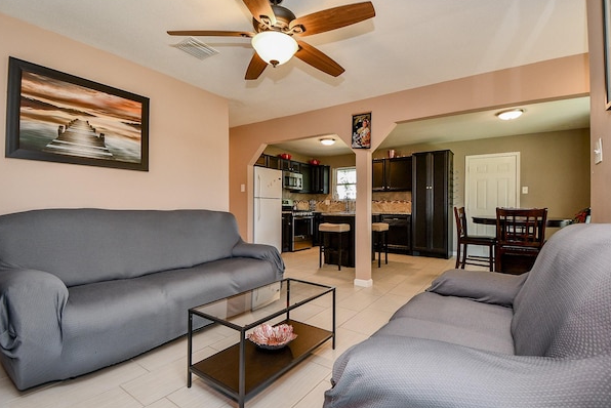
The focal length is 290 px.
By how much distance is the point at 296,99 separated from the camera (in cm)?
389

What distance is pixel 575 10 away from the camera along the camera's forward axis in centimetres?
208

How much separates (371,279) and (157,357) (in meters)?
2.68

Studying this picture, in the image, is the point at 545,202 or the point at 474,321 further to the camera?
the point at 545,202

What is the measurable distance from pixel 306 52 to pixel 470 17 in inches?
50.3

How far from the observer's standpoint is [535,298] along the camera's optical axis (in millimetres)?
1104

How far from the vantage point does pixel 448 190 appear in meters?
5.72

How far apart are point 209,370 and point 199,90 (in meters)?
3.14

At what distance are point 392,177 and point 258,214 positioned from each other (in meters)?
3.09

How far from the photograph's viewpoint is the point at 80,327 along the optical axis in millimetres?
1652

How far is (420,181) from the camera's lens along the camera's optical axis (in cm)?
595

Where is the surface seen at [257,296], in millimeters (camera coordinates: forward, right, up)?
(2122, -349, -681)

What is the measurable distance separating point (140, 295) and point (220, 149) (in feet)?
7.62

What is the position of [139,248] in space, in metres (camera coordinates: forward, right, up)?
(2.51, -1.43, -0.39)

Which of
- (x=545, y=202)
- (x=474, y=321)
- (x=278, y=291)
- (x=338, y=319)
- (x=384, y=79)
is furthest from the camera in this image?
(x=545, y=202)

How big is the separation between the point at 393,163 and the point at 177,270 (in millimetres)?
5156

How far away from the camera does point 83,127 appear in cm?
256

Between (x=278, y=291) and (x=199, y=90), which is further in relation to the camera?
(x=199, y=90)

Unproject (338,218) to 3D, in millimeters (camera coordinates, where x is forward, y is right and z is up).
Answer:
(4932, 571, -255)

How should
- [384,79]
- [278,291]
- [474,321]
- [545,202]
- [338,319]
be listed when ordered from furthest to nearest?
[545,202] → [384,79] → [338,319] → [278,291] → [474,321]

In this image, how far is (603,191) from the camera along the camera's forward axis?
146cm

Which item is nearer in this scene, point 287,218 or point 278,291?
point 278,291

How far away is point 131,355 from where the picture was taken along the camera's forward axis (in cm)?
189
